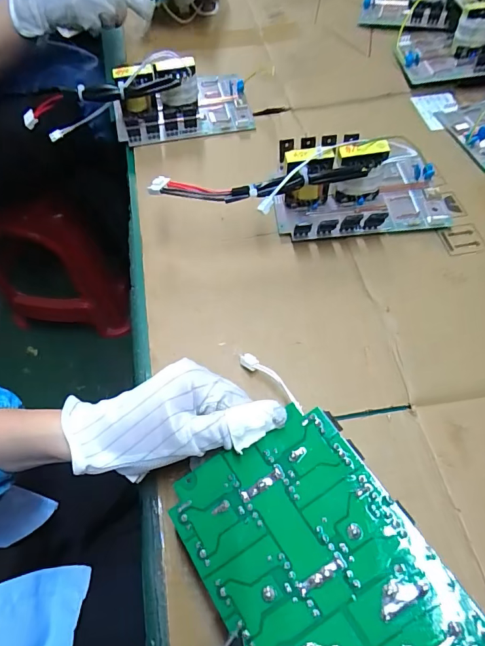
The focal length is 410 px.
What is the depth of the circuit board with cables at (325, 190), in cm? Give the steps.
Edge pixels: (148, 192), (433, 167)
Actual size ~ 27.7 cm
Size in pixels = sqrt((433 - 148)**2 + (192 - 167)**2) = 286 px
Distance from the camera = focal length * actual size / size in pixels = 410 * 27.7 / 286 = 39.7 cm
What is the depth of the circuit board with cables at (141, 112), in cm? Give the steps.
Edge pixels: (49, 128), (247, 101)
Actual size ~ 23.6 cm
Size in pixels = sqrt((247 - 49)**2 + (128 - 101)**2) = 200 px
Distance from the camera = focal length * actual size / size in pixels = 410 * 23.6 / 200 = 48.4 cm
